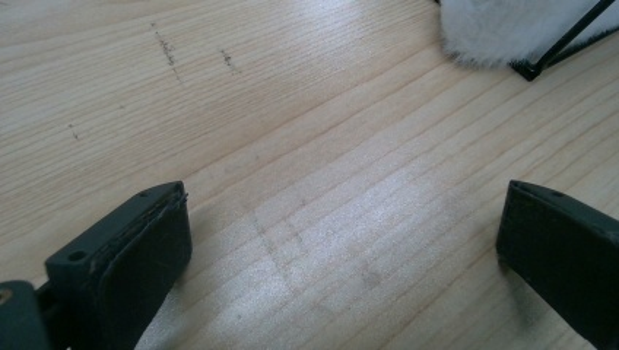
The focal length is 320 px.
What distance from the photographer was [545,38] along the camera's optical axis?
0.12 m

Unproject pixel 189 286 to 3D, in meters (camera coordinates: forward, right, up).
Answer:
(0.094, -0.036, -0.033)

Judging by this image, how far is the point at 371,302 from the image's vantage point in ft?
0.30

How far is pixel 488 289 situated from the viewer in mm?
92

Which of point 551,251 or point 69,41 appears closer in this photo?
point 551,251

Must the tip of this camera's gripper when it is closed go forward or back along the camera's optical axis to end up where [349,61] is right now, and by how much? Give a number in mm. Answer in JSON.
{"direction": "forward", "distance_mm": 18}

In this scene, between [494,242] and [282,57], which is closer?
[494,242]

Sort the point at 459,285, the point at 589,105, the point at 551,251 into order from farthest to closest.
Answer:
the point at 589,105, the point at 459,285, the point at 551,251

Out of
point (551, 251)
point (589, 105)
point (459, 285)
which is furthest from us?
point (589, 105)

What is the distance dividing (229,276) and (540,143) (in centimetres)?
11.6

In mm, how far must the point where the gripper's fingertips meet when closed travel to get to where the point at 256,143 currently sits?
35

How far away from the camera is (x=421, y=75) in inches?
5.03

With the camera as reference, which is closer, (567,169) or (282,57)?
(567,169)

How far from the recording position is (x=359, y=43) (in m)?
0.14

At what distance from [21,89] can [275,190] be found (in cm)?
11.4

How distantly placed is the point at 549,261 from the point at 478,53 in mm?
91

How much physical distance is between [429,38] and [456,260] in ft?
0.31

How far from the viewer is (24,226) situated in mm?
103

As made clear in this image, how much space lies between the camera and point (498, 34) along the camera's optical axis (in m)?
0.12

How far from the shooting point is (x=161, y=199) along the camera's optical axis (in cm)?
7.5

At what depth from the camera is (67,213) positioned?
0.343 feet

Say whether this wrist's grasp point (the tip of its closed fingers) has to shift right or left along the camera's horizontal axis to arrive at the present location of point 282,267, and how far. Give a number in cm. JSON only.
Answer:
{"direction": "left", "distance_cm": 1.8}

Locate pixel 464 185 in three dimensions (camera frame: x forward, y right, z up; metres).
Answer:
(0.106, 0.052, -0.004)

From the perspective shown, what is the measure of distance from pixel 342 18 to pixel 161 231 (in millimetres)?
120

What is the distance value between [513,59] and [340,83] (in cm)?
7.0

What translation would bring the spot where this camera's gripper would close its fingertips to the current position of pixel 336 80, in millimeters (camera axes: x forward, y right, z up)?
(14, 1, 45)

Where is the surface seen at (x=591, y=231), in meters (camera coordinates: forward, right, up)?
(0.060, 0.054, -0.011)
